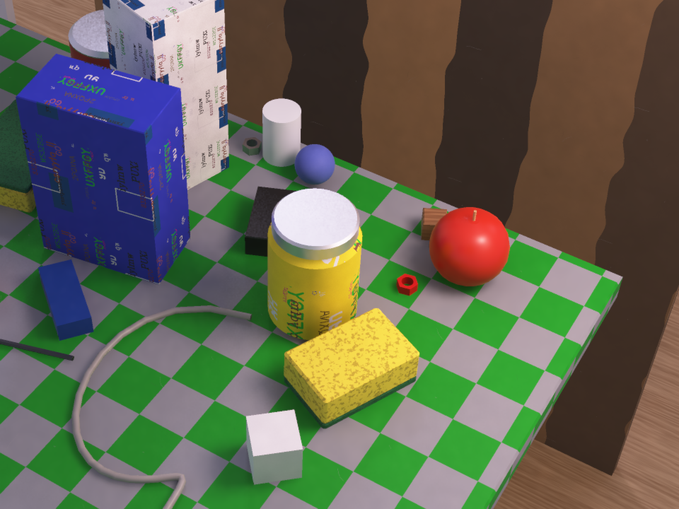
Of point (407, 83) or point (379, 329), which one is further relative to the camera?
point (407, 83)

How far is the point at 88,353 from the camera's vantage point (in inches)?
38.49

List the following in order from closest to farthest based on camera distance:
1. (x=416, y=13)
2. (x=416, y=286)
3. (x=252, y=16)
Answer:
(x=416, y=286), (x=416, y=13), (x=252, y=16)

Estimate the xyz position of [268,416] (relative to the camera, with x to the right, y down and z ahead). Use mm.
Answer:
(-52, 119, 897)

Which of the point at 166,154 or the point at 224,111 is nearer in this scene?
the point at 166,154

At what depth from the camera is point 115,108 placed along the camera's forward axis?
93.2cm

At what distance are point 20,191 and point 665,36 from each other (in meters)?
0.690

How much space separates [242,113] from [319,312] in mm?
807

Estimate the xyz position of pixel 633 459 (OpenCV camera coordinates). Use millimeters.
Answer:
(438, 305, 1820)

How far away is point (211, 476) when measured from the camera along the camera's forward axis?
2.954 ft

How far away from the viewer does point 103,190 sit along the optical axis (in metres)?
0.975

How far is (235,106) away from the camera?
5.651 feet

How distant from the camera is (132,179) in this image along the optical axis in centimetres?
95.4

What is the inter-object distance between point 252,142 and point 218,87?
0.105 m

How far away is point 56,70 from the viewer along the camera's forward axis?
3.157ft

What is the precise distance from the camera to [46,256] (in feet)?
3.445

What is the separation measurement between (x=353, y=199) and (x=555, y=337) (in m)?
0.231
